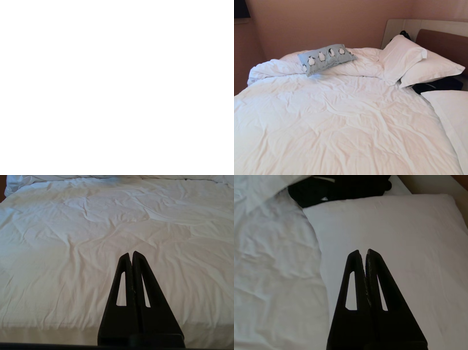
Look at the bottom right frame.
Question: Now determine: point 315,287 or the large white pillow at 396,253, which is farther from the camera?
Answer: point 315,287

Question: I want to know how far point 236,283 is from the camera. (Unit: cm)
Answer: 52.5

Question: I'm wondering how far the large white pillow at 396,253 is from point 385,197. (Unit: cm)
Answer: 16.6

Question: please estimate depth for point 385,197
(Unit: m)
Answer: 0.447

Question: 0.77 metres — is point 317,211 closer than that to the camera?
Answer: yep

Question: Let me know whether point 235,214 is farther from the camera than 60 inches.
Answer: nope

